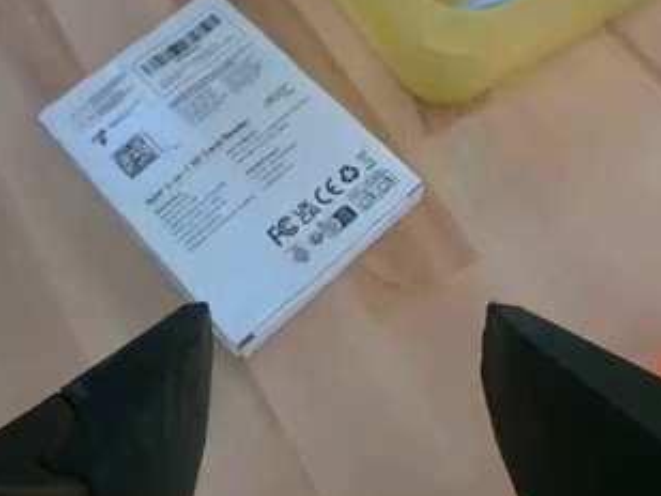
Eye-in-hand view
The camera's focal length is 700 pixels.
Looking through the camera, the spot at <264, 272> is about 223mm away.
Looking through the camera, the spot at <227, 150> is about 239mm away.
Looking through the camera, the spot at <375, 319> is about 229mm away.
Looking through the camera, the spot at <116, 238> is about 241mm away.
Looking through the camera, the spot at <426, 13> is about 205mm away.
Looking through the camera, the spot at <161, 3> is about 276mm away.
